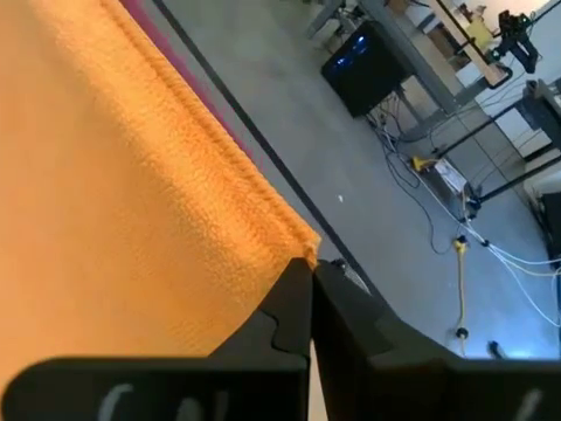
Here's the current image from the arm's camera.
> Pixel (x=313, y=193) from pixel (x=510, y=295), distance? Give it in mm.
1977 millimeters
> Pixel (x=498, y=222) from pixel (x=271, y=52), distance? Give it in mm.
2577 millimeters
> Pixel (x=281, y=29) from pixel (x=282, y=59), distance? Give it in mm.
370 millimeters
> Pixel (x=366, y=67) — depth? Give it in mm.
2691 millimeters
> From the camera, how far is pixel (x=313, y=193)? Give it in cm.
207.1 centimeters
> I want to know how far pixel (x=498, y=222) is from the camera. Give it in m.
3.496 meters
